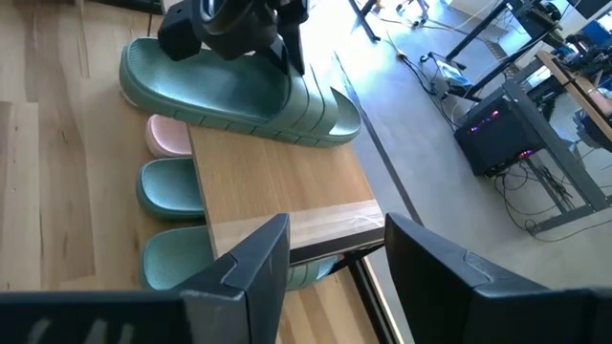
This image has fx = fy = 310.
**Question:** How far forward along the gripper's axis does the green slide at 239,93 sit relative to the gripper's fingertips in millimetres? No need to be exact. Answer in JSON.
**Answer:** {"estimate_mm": 229}

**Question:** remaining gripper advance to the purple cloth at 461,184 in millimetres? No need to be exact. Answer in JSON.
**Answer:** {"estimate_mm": null}

